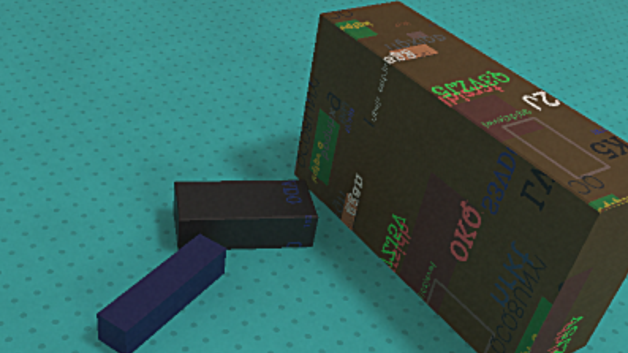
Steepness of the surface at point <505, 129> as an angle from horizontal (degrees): 0°
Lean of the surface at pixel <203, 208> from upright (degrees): 90°
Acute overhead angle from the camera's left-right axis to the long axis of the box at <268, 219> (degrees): 13°
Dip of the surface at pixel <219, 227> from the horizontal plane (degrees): 88°
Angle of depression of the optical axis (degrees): 34°
